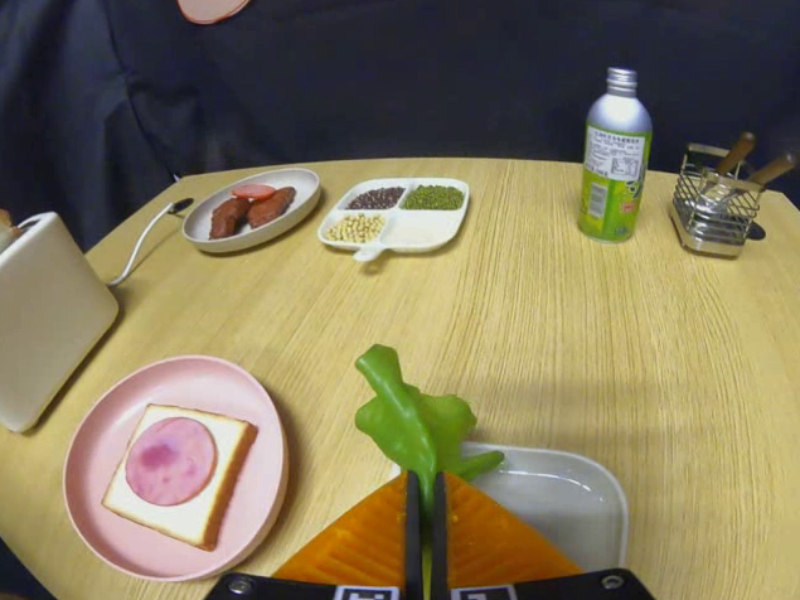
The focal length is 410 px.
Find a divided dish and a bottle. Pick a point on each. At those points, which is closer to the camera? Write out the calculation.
Divided dish: at (430, 232), depth ≈ 41.6 cm
Bottle: at (615, 160), depth ≈ 31.7 cm
Compare the depths: 31.7 < 41.6
Closer to the camera: bottle
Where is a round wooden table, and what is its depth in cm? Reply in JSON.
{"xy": [594, 343], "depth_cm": 30.2}
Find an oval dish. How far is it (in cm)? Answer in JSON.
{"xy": [209, 230], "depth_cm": 51.3}
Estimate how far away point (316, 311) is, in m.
0.368
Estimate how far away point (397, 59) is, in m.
0.571
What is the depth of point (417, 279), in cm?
38.4
